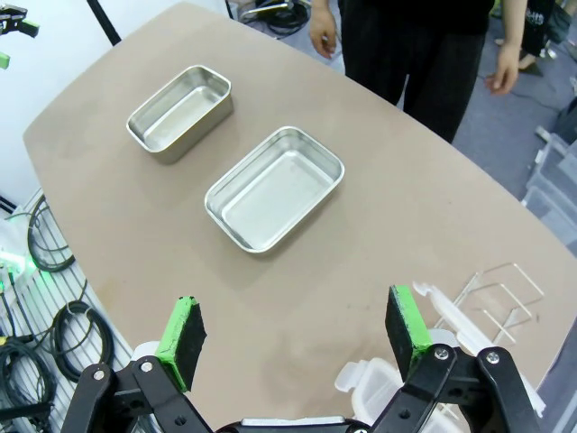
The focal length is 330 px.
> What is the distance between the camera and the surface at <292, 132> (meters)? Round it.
Estimated at 0.49 m.
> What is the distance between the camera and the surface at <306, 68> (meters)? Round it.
Estimated at 0.60 m.
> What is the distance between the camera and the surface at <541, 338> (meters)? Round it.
Estimated at 0.38 m.
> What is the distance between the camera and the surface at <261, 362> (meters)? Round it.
Estimated at 0.42 m.
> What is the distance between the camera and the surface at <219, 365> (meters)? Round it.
Estimated at 0.42 m.
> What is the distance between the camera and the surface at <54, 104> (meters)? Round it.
Estimated at 0.67 m.
